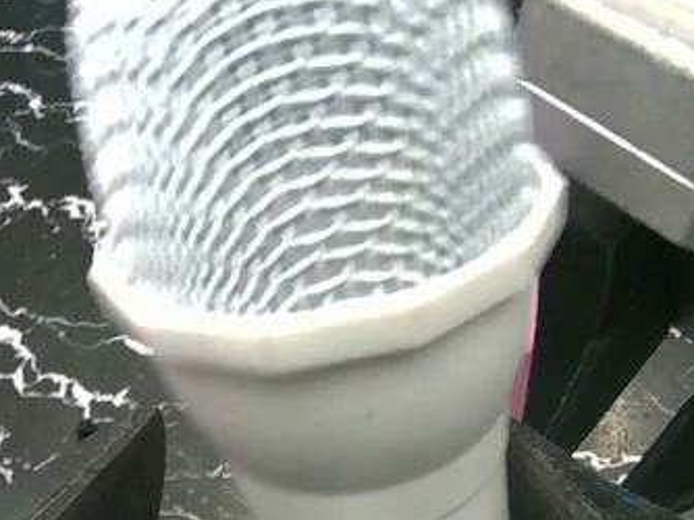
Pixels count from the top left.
**Question:** Say whether the white microphone is less than 3 centimetres from the pincer tips.
**Answer:** no

